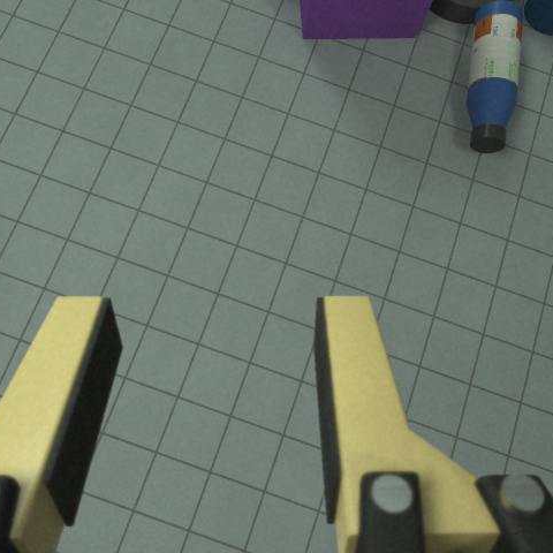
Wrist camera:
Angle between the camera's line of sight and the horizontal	76 deg
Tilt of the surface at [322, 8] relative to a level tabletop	90 deg
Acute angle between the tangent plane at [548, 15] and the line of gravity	0 deg
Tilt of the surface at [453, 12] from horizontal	90 deg
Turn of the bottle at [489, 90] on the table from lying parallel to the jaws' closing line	80 deg
